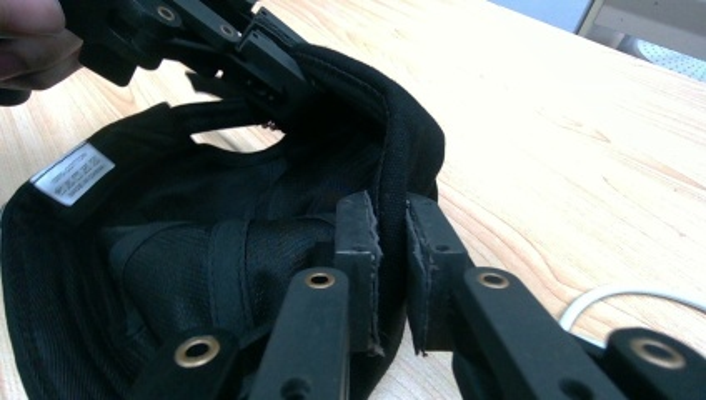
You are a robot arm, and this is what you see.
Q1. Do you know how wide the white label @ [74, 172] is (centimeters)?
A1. ~1.8 cm

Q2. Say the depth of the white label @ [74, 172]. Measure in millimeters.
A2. ~186 mm

